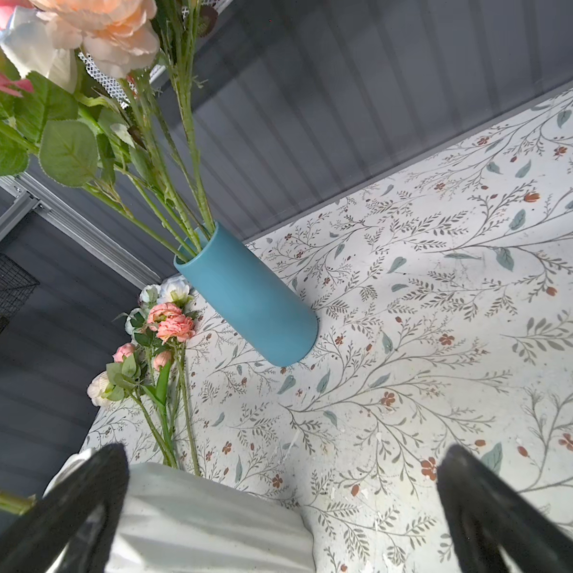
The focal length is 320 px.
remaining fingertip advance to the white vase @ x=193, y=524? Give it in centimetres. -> 6.8 centimeters
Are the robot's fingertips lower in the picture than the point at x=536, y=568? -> no
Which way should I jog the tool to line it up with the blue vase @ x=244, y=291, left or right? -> left
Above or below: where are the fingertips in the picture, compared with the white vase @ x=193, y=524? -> above
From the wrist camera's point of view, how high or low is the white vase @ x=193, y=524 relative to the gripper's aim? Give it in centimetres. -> 15.8 centimeters down
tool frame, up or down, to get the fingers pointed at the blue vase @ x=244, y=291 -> down
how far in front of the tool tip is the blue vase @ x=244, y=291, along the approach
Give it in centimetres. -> 27.9 centimeters
